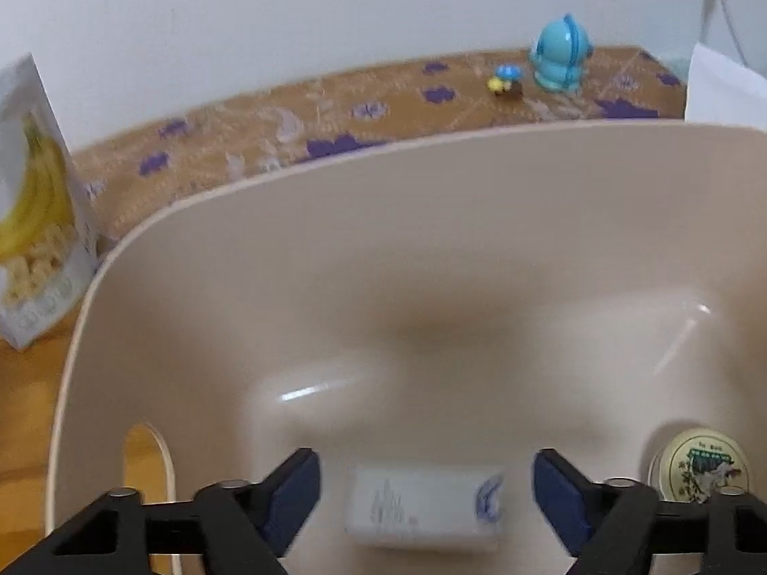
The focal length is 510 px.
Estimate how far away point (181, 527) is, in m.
0.09
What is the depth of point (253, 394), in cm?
23.1
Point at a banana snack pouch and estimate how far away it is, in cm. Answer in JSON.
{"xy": [16, 213], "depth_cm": 21.8}
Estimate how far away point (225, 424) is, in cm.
21.5
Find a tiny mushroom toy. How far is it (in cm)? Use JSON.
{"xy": [504, 81], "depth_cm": 38.1}
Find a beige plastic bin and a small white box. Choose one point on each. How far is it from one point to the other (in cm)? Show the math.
Beige plastic bin: at (430, 145), depth ≈ 16.3 cm
Small white box: at (426, 508), depth ≈ 19.6 cm
Offset across the image ≈ 13.4 cm
Depth offset = 19.6 - 16.3 = 3.3 cm
Total distance = √(offset across the image² + depth offset²) = √(13.4² + 3.3²) = 13.8 cm
